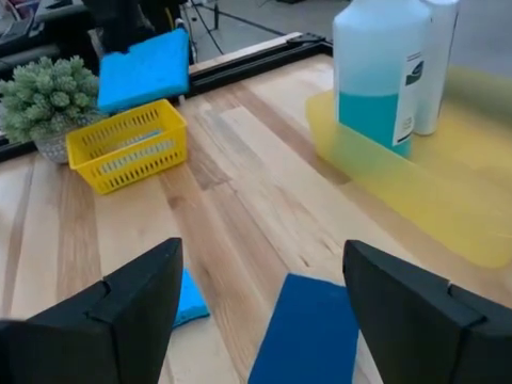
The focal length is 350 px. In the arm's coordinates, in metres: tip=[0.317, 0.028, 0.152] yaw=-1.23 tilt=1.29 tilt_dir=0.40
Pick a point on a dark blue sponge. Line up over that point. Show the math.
Dark blue sponge: at (306, 333)
Spot straight below the gripper: below the picture
Offset right in the picture: about 0.012 m
Offset up in the picture: about 0.063 m
Picture right, in the arm's axes = (cos(yaw), sin(yaw)) = (cos(-1.23), sin(-1.23)) = (0.334, -0.942)
Picture up, in the arm's axes = (-sin(yaw), cos(yaw)) = (0.942, 0.334)
Move = offset right * picture right + offset up * picture up = 0.012 * (0.334, -0.942) + 0.063 * (0.942, 0.334) = (0.063, 0.010) m
Goal = tip + move = (0.317, 0.028) + (0.063, 0.010) = (0.380, 0.038) m
Distance to move = sqrt(0.063^2 + 0.010^2) = 0.064 m
Lined up to begin with (within 0.02 m)? 0.064 >= 0.02, so no
